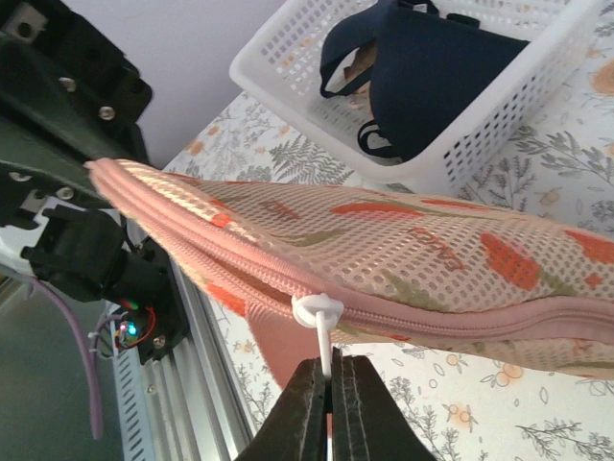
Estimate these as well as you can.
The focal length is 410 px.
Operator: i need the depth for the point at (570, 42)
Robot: ~0.310 meters
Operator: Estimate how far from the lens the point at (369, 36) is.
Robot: ~0.417 meters
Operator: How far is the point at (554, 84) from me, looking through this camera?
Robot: ~0.346 meters
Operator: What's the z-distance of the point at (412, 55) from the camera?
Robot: ~0.373 meters
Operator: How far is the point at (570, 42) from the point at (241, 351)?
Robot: ~0.400 meters
